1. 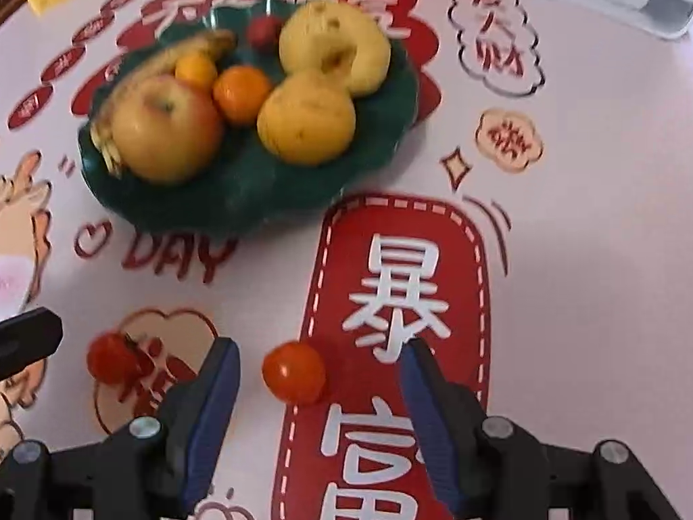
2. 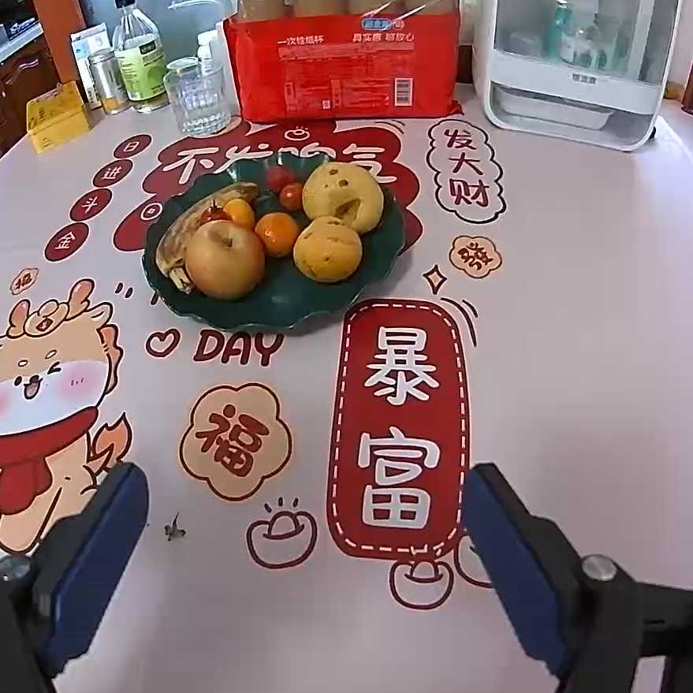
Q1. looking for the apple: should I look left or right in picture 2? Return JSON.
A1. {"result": "left"}

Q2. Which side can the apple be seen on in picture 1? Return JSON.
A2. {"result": "left"}

